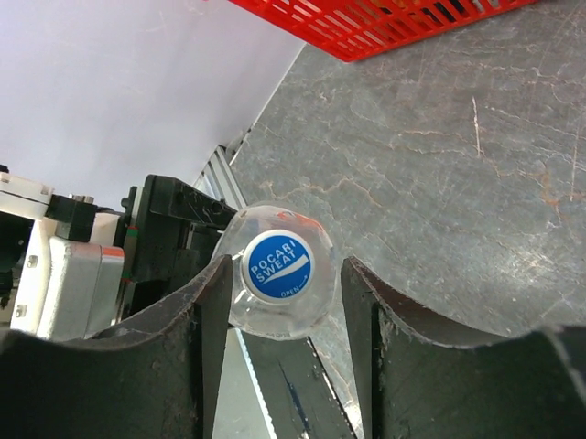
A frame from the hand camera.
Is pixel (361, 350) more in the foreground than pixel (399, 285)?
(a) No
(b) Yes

(b) Yes

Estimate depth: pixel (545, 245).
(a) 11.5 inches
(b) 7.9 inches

(a) 11.5 inches

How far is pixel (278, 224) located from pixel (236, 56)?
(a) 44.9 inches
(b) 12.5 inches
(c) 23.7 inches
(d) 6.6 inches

(c) 23.7 inches

